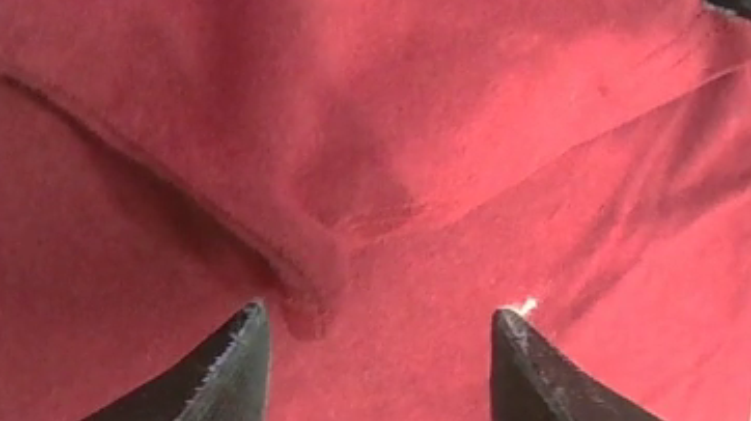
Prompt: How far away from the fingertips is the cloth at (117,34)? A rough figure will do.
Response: 7 centimeters

